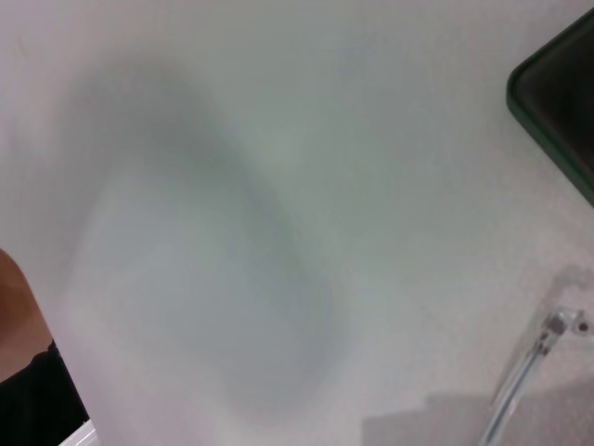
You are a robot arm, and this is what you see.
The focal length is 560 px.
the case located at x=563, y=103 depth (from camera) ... 19.2 centimeters.
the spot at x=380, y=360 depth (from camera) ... 20.7 centimeters.
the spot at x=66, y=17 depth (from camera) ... 27.5 centimeters.
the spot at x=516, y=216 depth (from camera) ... 20.1 centimeters.
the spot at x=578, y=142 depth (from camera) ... 18.8 centimeters.
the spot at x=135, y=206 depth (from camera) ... 24.7 centimeters.
